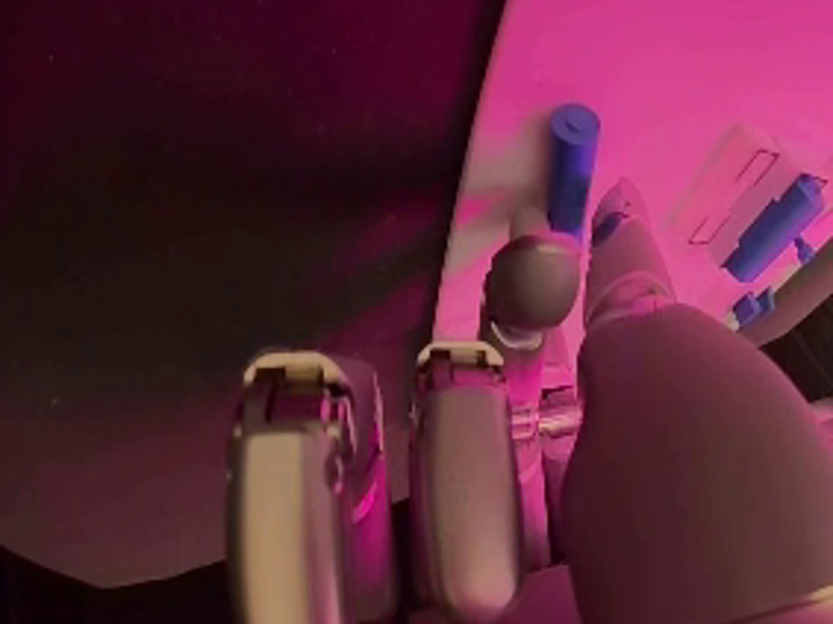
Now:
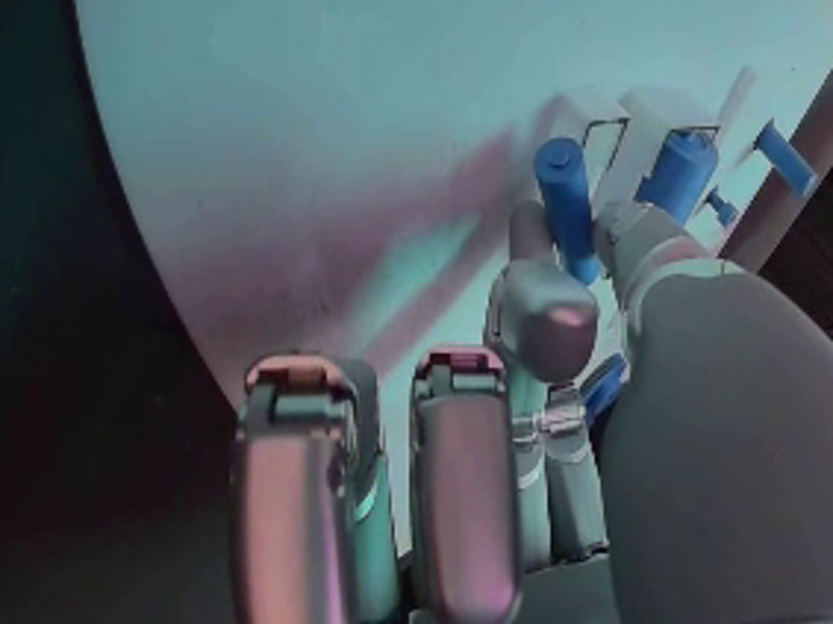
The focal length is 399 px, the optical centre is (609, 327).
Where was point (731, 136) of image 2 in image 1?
[828, 192]
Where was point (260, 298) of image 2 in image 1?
[521, 176]
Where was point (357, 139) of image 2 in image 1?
[634, 99]
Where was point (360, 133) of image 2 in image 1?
[637, 96]
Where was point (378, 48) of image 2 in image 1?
[672, 48]
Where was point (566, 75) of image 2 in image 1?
[749, 111]
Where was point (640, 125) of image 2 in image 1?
[782, 162]
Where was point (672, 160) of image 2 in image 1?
[796, 195]
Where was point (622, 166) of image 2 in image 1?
[762, 187]
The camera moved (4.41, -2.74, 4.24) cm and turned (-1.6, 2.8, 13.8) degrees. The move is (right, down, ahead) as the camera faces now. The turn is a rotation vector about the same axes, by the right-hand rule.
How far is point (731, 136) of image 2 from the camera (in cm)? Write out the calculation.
Same point in image 1: (828, 192)
Lens distortion: too large to triangulate
Depth by eye ≈ 21.1 cm
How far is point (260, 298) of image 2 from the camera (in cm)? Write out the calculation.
Same point in image 1: (521, 176)
Lens distortion: too large to triangulate
Depth by eye ≈ 7.6 cm
